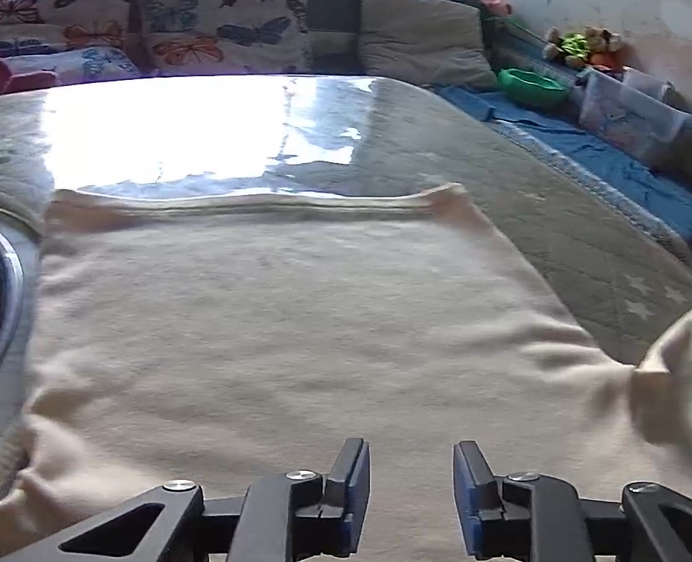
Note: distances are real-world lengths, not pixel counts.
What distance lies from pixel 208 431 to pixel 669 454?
0.209m

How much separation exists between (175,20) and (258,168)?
146.9 cm

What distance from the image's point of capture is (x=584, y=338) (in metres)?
0.291

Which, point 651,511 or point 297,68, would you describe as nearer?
point 651,511

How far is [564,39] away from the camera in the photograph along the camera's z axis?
2.094 meters

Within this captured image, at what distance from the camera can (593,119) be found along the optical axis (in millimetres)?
1885

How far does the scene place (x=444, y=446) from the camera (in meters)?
0.212

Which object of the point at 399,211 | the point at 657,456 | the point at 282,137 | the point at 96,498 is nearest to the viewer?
the point at 96,498

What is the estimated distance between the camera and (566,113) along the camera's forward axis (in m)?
2.014

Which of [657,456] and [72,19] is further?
[72,19]

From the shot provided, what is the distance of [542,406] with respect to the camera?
242 millimetres

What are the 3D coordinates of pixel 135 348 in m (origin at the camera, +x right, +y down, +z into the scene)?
(-0.089, 0.027, 0.222)

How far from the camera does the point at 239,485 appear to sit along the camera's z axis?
6.99 inches

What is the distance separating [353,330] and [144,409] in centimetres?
10.6

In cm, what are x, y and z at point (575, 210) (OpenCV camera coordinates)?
(19.8, -6.4, 45.5)

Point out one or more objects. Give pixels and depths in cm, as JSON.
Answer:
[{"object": "cream knit garment", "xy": [273, 330], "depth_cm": 25.1}]

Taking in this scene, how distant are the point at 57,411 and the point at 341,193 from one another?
0.247 m

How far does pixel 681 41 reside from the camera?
170.9 cm
